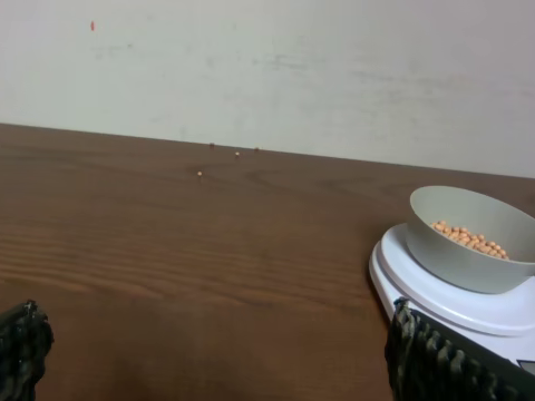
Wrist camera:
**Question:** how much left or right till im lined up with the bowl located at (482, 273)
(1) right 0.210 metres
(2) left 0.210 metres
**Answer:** 1

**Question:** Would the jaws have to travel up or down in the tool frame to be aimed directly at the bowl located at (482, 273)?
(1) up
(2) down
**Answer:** 2

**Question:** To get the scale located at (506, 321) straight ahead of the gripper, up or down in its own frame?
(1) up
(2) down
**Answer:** 2

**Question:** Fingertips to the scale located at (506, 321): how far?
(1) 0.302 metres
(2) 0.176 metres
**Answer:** 1

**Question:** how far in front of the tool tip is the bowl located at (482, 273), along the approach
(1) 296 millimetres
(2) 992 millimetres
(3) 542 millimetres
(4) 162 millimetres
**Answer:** 4

